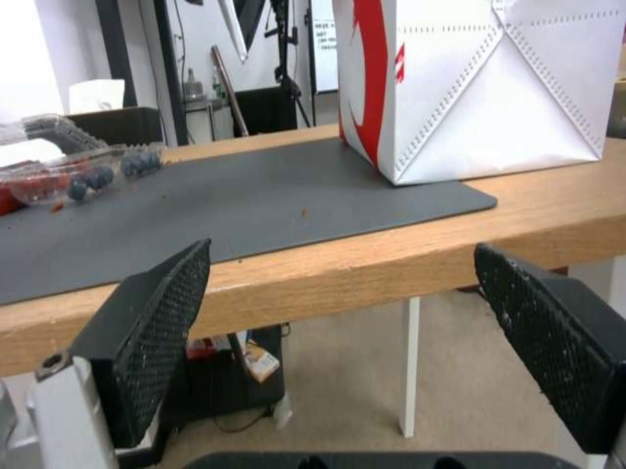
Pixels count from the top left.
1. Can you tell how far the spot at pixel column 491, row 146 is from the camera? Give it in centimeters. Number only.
27.3
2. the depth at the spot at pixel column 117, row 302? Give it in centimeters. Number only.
8.5
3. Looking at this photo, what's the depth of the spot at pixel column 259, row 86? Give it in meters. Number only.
2.660
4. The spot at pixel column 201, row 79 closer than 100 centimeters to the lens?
No.
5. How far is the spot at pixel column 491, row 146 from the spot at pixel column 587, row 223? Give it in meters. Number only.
0.107
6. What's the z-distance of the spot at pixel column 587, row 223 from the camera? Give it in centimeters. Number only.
18.0
